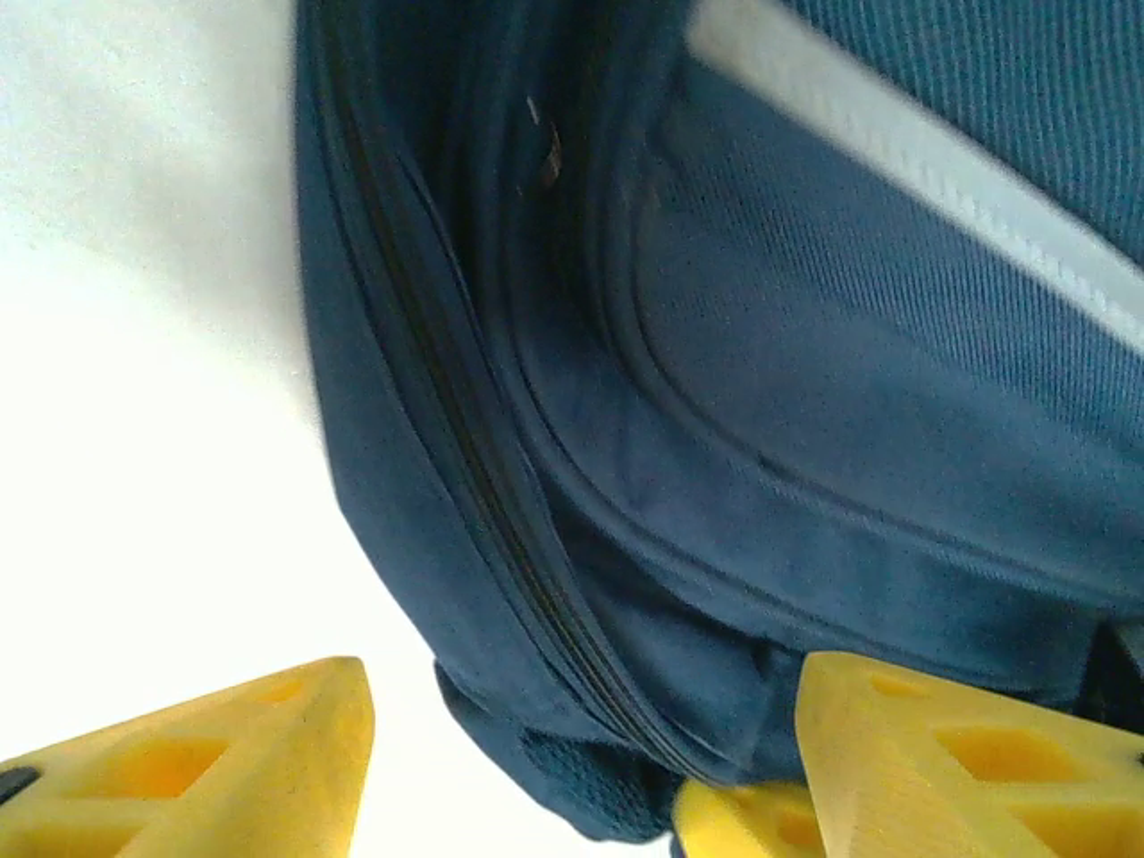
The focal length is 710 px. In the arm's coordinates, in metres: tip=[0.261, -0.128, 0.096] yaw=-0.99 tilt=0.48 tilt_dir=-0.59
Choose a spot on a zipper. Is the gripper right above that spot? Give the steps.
Zipper: at (497, 504)
Going straight down, the gripper lands at: (488, 568)
Gap right in the picture ≈ 0.002 m
Gap up in the picture ≈ 0.013 m
Picture right, in the arm's axes = (cos(yaw), sin(yaw)) = (cos(-0.99), sin(-0.99)) = (0.549, -0.836)
Picture up, in the arm's axes = (-sin(yaw), cos(yaw)) = (0.836, 0.549)
Move = gap right * picture right + gap up * picture up = 0.002 * (0.549, -0.836) + 0.013 * (0.836, 0.549) = (0.012, 0.005) m
Goal = tip + move = (0.261, -0.128) + (0.012, 0.005) = (0.273, -0.123) m
Distance to move = sqrt(0.012^2 + 0.005^2) = 0.013 m
Lined up (within 0.02 m)? 0.013 < 0.02, so yes
